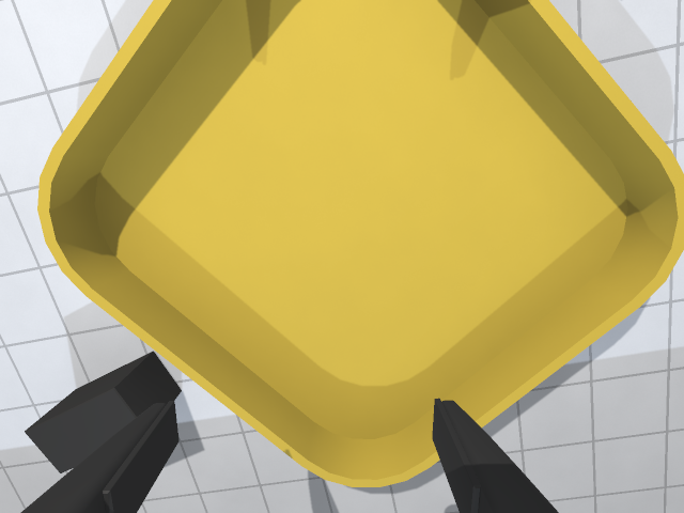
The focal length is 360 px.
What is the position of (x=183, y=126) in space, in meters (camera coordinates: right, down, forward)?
(-0.081, -0.066, 0.184)

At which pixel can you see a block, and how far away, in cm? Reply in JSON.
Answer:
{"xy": [100, 410], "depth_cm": 18.9}

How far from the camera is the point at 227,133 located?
0.184 meters

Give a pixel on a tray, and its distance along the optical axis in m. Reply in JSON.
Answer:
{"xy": [361, 212], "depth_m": 0.192}

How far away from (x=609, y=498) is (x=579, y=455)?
0.042m

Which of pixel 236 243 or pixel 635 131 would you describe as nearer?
pixel 635 131

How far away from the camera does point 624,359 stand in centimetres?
21.1

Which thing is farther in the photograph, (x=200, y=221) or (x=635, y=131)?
(x=200, y=221)

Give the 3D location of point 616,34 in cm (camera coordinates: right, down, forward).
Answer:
(12.8, -10.4, 16.9)

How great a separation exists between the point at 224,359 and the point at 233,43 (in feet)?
0.548

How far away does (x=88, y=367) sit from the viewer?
227 millimetres

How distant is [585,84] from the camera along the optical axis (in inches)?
5.93

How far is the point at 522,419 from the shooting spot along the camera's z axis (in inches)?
8.85

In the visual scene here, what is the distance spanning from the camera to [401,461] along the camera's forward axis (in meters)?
0.206

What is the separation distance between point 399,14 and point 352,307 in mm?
148

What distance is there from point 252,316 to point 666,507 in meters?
0.297

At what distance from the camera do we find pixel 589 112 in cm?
16.3

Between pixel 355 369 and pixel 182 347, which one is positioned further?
pixel 355 369

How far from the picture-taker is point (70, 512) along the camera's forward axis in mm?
75
